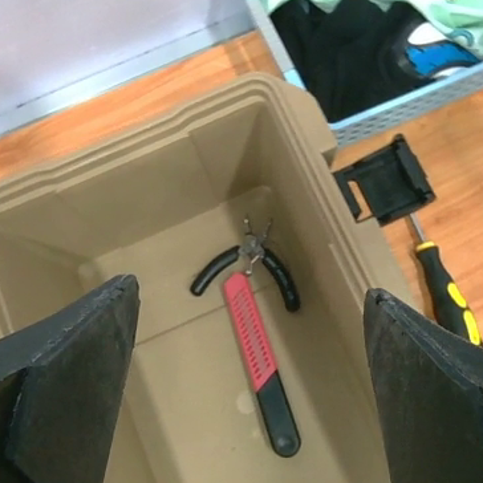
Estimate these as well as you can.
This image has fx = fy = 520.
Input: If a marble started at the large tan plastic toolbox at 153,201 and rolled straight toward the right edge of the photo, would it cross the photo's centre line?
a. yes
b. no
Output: a
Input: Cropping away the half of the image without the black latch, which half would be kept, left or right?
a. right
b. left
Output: a
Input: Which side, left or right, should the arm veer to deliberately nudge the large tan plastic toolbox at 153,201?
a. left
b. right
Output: a
